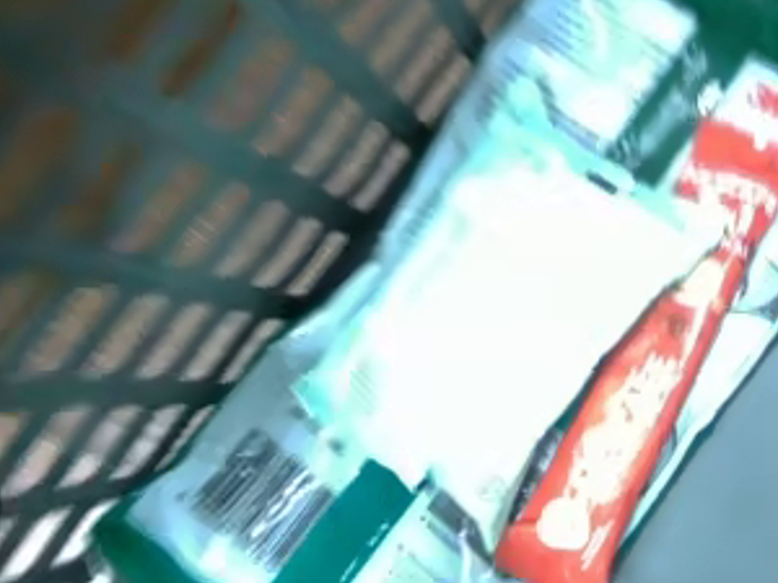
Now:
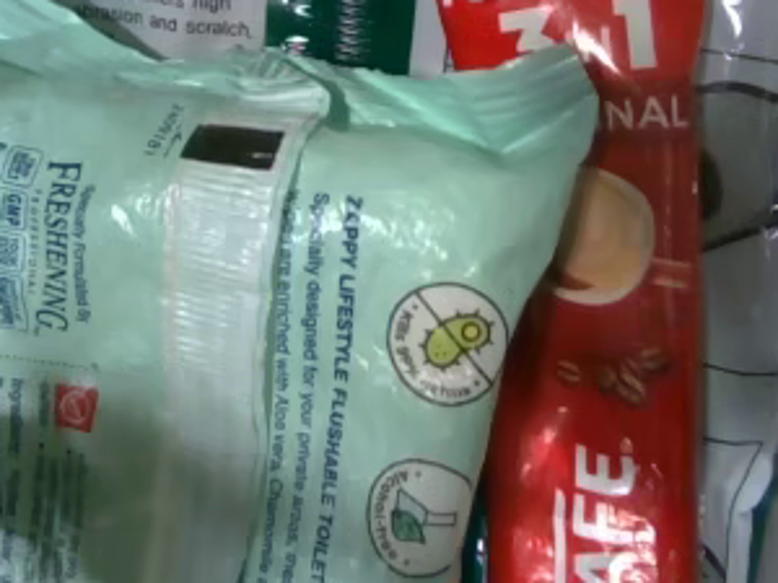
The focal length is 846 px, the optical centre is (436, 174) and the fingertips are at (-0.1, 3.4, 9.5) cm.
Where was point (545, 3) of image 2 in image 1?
[719, 196]
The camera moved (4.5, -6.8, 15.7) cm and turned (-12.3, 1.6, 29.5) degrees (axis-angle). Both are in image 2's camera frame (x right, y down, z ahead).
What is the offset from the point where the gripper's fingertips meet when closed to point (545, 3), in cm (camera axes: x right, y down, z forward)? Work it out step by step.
In image 1: (719, 196)
Lens distortion: small
Corrected for the turn = (719, 196) rotated by (12.3, -1.6, -29.5) degrees = (630, -121)
Disparity in y = -121 − 3 = -124 px
Pixels from centre = -121 − 174 = -295 px
Depth = (focal length × move down − pixels from centre × move ahead) / disparity = (846 × (-6.8) − (-295) × 15.7) / (-124) = (-5752.8 − (-4631.5)) / (-124) = -1121.3 / (-124) = 9.0 cm
Right of the camera = (x − centre x) × depth / focal length = (545 − 436) × 9.0 / 846 = 1.2 cm
Down from the camera = (y − centre y) × depth / focal length = (3 − 174) × 9.0 / 846 = -1.8 cm
Offset = (right, down, depth) − fingertips = (1.2, -1.8, 9.0) − (-0.1, 3.4, 9.5) = (1.3, -5.2, -0.5) cm
Between the fingers? no
